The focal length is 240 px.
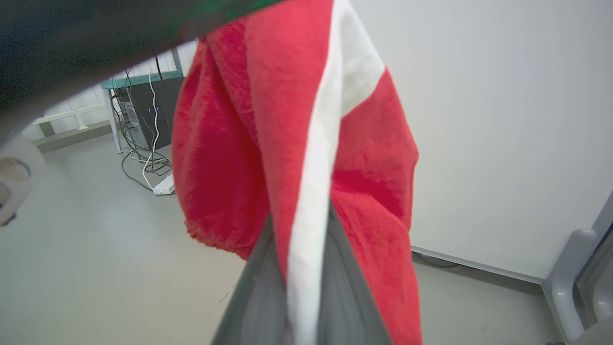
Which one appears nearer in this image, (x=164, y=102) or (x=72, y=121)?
(x=164, y=102)

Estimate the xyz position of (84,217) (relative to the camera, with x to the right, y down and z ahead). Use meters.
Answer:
(-1.006, 0.211, 1.037)

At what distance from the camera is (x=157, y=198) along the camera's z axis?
44.57 inches

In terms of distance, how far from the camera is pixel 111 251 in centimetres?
83.2

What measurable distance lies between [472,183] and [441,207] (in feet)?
0.30

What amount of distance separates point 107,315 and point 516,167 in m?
1.06

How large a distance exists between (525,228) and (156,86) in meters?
2.00

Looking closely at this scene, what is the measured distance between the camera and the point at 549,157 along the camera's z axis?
430 mm

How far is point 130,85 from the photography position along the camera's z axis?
145.0 centimetres

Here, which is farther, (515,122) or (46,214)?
(46,214)

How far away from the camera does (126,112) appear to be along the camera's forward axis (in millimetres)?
1568

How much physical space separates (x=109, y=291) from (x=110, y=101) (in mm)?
1456

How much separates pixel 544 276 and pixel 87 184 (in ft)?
6.61

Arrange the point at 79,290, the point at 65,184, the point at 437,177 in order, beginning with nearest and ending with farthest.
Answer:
the point at 437,177 → the point at 79,290 → the point at 65,184

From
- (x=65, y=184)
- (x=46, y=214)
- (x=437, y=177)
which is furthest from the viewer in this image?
(x=65, y=184)

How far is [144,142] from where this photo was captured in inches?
64.74

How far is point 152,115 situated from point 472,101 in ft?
5.99

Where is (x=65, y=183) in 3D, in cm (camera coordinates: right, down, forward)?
(-144.9, 7.3, 136.8)

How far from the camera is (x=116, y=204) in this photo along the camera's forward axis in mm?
1115

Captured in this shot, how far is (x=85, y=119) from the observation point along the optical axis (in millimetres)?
2208

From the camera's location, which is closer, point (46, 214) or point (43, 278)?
point (43, 278)

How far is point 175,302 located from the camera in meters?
0.64

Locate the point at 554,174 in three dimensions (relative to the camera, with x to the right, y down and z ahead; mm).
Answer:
(490, 6, 436)
